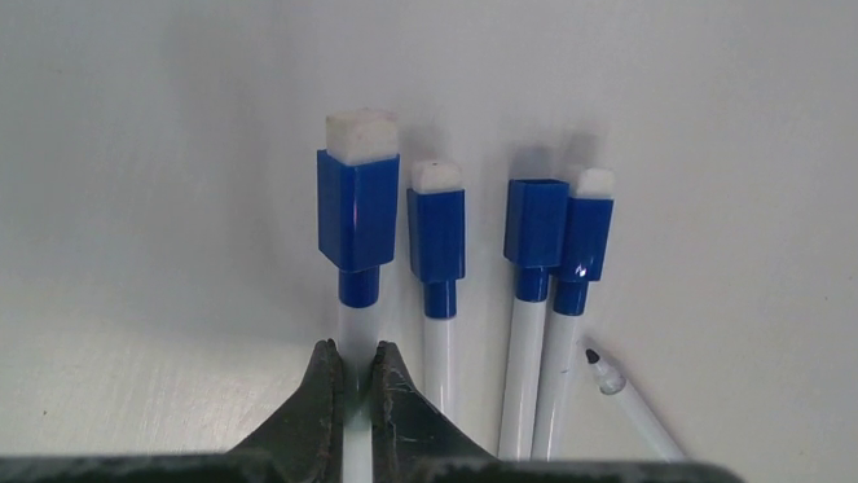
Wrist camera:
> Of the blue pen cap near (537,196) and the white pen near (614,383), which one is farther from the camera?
white pen
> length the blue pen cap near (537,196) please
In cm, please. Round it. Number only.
3
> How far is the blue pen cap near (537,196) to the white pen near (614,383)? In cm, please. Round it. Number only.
7
